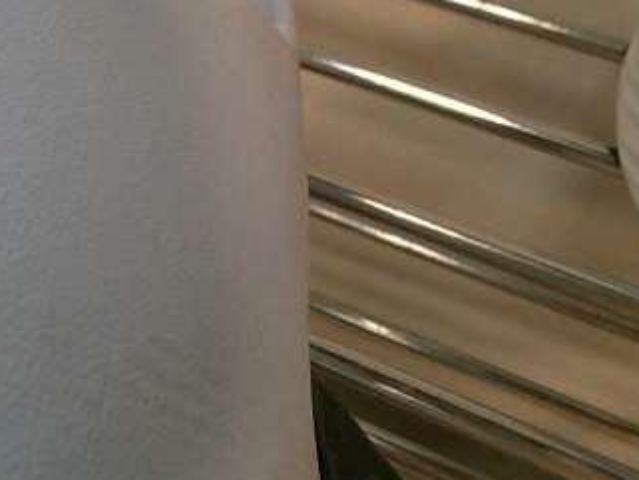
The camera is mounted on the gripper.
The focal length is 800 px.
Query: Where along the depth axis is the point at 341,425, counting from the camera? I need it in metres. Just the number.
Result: 0.082
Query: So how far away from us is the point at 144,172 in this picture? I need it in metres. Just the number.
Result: 0.065
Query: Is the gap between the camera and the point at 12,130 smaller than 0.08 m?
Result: Yes
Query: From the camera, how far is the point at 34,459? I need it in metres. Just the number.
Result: 0.055
